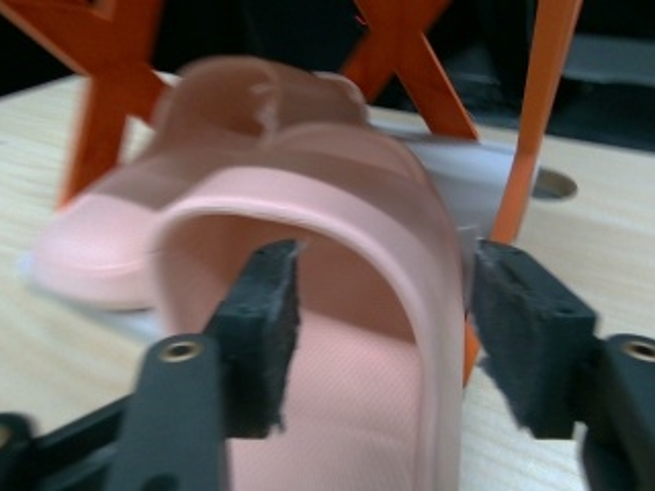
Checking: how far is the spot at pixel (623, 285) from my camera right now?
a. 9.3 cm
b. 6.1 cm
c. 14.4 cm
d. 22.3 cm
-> d
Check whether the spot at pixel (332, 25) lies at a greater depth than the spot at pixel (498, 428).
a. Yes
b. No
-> a
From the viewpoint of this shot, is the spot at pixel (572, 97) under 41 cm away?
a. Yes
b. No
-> b
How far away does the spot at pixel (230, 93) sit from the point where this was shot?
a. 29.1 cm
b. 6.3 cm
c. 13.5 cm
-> a
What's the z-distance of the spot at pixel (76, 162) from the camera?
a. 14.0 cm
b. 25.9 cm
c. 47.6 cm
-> b
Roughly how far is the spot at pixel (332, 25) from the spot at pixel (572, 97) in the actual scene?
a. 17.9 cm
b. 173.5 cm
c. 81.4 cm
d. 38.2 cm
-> c
